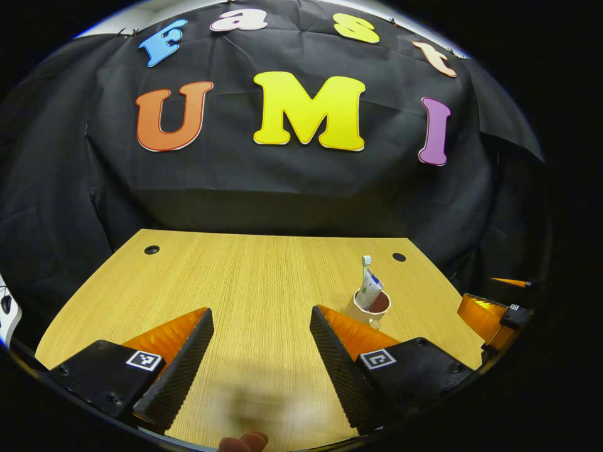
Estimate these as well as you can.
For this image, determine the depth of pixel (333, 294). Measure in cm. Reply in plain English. The depth of pixel (333, 294) is 42.5 cm.
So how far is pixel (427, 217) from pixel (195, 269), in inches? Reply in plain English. The distance of pixel (427, 217) from pixel (195, 269) is about 32.2 in.
